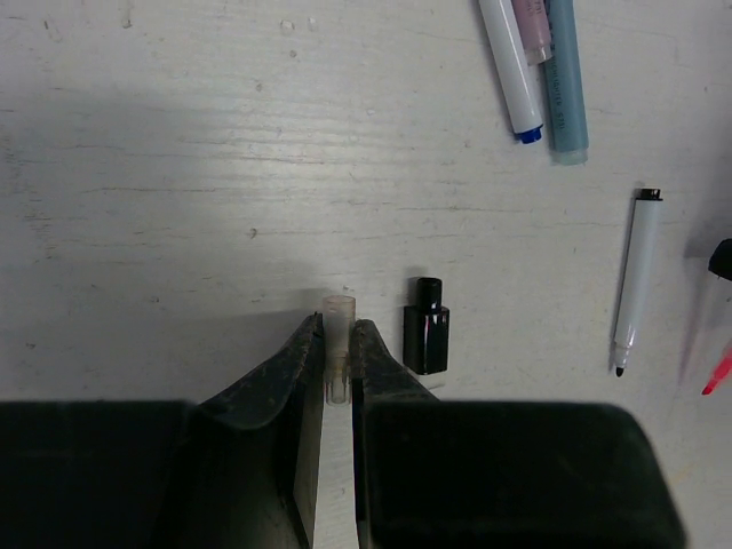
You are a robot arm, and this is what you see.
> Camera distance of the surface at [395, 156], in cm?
15.0
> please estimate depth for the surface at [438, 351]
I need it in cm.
16.0
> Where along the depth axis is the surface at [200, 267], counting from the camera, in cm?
13.4
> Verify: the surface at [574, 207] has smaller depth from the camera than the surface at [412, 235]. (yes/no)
No
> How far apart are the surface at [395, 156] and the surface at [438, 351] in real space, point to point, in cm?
6.9
